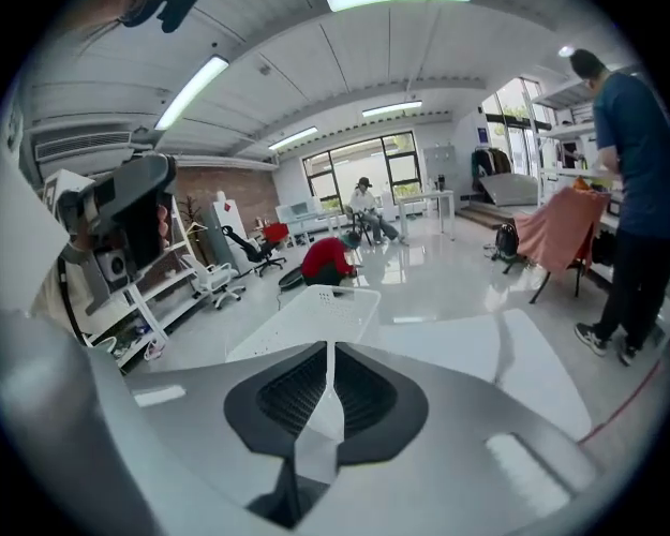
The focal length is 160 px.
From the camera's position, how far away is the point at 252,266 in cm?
334.9

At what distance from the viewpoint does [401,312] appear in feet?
4.124

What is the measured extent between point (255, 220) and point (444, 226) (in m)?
4.740

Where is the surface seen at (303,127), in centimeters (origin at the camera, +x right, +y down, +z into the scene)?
(-73.4, -334.5, 308.0)

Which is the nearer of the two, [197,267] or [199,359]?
[199,359]

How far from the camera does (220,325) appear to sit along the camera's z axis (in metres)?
1.650

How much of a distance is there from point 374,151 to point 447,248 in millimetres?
3809

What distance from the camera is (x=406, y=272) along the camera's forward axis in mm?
1765

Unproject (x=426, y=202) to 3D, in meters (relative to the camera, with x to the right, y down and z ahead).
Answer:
(2.524, -1.816, 3.961)

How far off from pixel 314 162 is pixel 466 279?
204.19 inches

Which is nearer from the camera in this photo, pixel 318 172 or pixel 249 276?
pixel 249 276

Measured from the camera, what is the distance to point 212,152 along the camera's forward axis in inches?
106.70

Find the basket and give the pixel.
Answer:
(303, 315)

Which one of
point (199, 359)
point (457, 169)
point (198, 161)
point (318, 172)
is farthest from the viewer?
point (318, 172)

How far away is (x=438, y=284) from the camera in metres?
1.408

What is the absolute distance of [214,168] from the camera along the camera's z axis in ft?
9.454

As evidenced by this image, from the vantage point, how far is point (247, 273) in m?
3.190

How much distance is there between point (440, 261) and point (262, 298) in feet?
7.578
